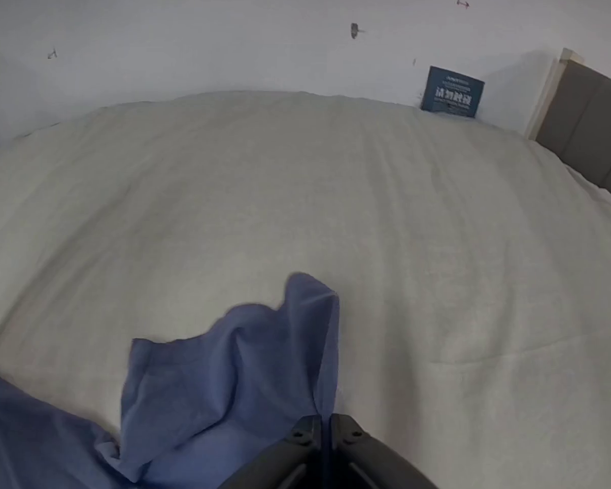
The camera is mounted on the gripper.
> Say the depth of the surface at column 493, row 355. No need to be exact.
Its depth is about 0.19 metres.
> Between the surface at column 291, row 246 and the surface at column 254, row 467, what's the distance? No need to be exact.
Just about 0.22 metres.
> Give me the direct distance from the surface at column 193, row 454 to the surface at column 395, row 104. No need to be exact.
Roughly 0.80 metres in a straight line.
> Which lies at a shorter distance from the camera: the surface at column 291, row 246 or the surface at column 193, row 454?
It looks like the surface at column 193, row 454 is nearer.
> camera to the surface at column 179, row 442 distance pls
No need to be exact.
Around 0.14 metres.
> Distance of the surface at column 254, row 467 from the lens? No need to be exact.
Somewhere near 0.06 metres.
